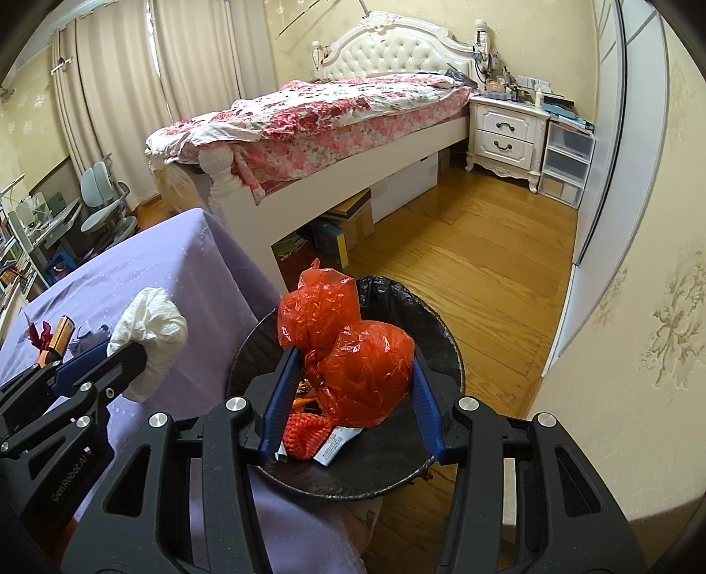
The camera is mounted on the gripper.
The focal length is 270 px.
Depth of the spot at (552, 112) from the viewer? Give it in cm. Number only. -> 106.7
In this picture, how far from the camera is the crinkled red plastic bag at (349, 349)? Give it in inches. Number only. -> 3.8
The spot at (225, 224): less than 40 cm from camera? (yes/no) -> no
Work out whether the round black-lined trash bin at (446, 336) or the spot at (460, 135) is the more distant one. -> spot at (460, 135)
